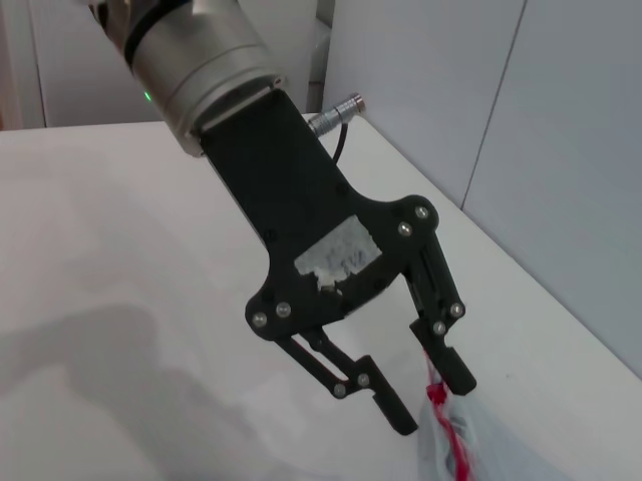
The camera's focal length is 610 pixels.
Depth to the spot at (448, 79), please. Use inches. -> I'd say 26.1 in.
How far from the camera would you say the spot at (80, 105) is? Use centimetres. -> 80.1 cm or so.
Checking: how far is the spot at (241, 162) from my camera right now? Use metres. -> Close to 0.258 m.
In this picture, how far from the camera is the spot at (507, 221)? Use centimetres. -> Approximately 61.6 cm.
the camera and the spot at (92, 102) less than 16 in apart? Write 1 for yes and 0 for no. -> 0
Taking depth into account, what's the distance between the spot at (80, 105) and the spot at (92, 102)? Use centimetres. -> Best guess: 1.6 cm.
